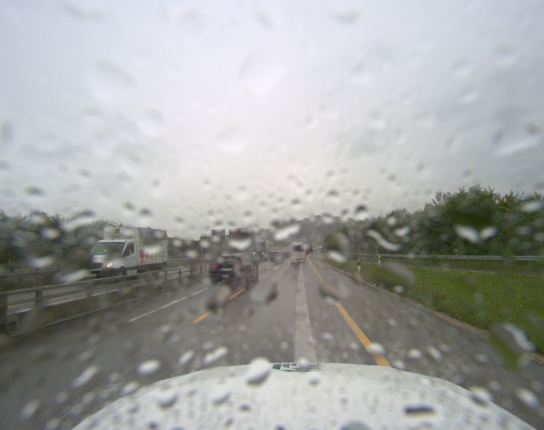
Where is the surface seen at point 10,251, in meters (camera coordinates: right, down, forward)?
(-34.53, 4.99, 42.54)

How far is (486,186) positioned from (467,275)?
67.4ft

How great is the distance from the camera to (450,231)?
37.5 m

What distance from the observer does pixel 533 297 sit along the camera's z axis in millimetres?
7871

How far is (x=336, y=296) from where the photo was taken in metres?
9.34

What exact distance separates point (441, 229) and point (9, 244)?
179 feet

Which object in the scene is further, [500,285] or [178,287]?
[178,287]

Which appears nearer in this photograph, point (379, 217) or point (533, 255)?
point (533, 255)

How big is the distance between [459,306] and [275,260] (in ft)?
117

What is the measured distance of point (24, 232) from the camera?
4394 centimetres

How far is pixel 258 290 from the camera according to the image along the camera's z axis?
1251 centimetres

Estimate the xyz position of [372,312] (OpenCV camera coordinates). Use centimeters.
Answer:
(246, 231, 691)

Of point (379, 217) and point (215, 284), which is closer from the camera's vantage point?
point (215, 284)

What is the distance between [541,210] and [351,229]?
5596 centimetres

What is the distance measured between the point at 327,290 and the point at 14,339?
28.3 ft

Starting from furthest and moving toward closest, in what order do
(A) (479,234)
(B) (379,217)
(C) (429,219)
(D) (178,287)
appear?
(B) (379,217), (C) (429,219), (A) (479,234), (D) (178,287)

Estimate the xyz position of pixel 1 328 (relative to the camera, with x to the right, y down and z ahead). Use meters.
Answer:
(-4.87, 2.05, 5.65)

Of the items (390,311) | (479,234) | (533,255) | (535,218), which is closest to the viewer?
(390,311)

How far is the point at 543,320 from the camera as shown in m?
5.75

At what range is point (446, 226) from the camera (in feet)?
111

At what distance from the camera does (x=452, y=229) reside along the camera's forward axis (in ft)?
117

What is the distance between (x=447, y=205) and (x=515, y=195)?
957 cm

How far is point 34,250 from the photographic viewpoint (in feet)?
150
